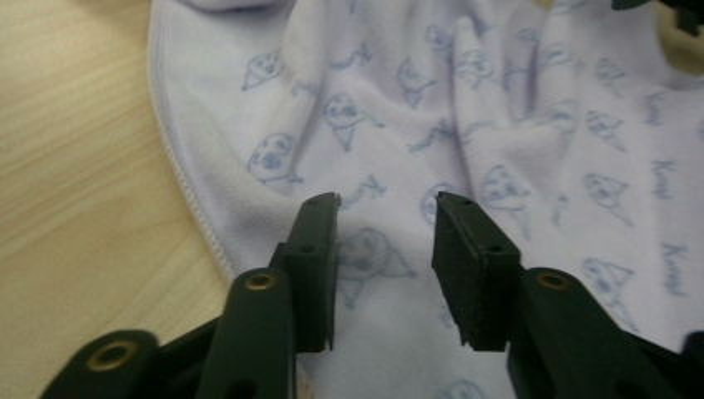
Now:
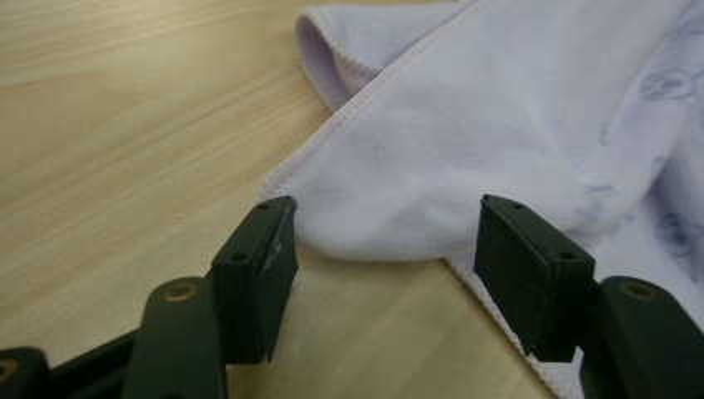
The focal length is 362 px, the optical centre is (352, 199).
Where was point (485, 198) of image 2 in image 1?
on the gripper
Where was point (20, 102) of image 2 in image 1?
out of view
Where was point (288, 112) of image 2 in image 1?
hidden
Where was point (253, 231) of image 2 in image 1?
on the gripper
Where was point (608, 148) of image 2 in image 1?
hidden
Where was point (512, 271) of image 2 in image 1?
on the gripper
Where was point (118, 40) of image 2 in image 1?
out of view
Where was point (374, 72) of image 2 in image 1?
hidden
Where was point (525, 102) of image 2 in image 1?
hidden
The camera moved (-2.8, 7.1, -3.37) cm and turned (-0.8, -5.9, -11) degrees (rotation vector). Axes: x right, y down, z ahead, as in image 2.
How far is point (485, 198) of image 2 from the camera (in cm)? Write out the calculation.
In image 1: it moves with the camera, so can't triangulate
Depth ≈ 9.2 cm
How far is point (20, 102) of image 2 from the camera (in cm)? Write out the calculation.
In image 1: out of view, so can't triangulate
Depth ≈ 12.1 cm
